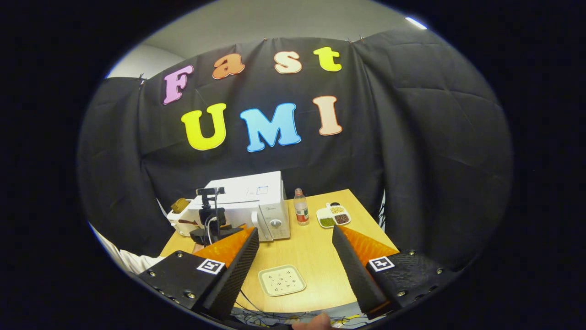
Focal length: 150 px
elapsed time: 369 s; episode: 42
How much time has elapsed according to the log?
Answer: The elapsed time is 369 s.
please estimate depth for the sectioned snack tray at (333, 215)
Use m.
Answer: 0.672
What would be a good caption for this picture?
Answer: A gripper reaches over a tabletop in front of a black curtain with colorful lettering.
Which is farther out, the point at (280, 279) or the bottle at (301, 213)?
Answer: bottle
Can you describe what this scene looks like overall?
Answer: A fisheye view looks past two orange-and-black gripper fingers toward a wooden table holding a white microwave-like appliance, a bottle, a divided dish and a pale square tray. Black cloth hangs behind the table, decorated with large colorful letters.
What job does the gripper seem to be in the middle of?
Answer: Possibly handling tabletop items; unclear exactly which
